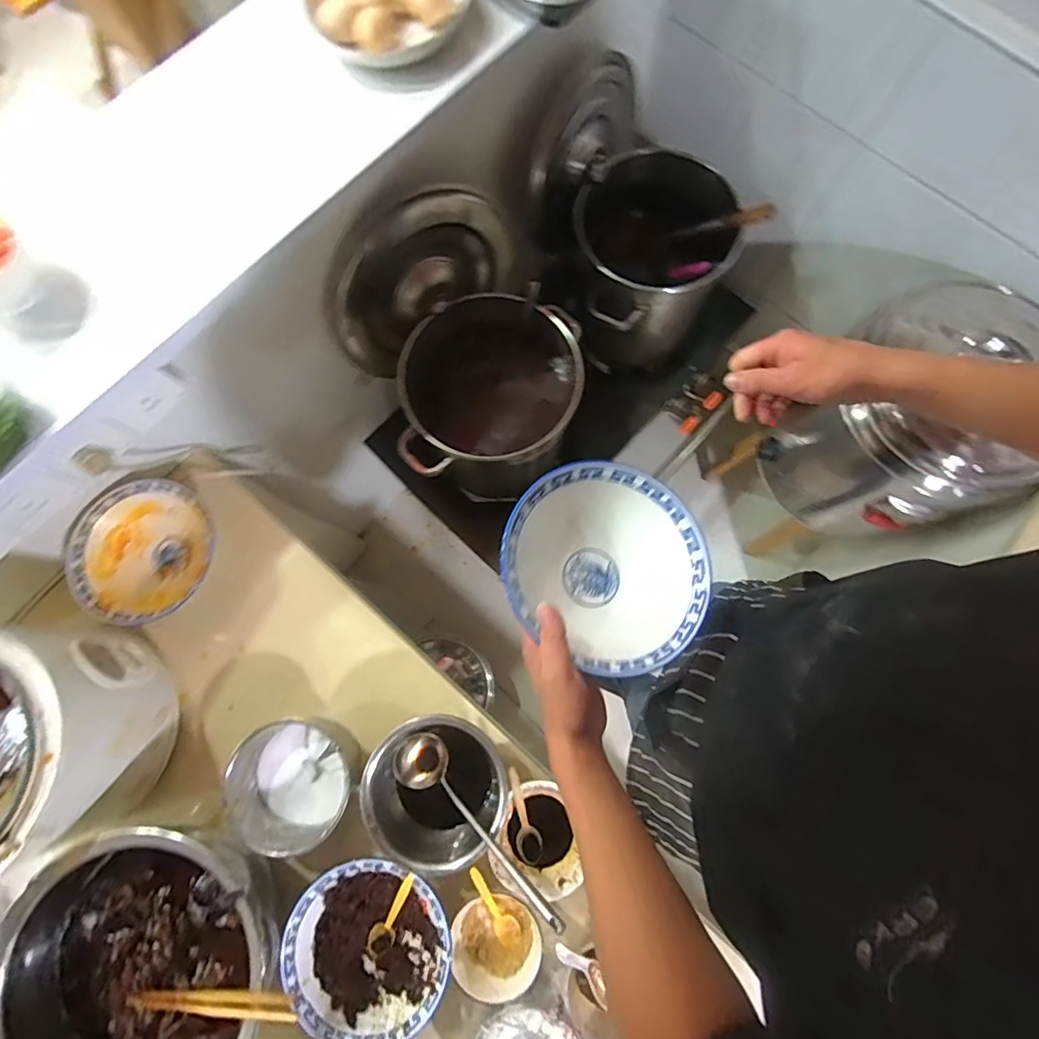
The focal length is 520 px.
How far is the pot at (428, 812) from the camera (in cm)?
63.7
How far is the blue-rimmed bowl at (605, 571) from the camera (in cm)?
49.1
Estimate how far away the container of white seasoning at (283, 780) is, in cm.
65.7
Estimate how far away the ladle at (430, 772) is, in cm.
61.4
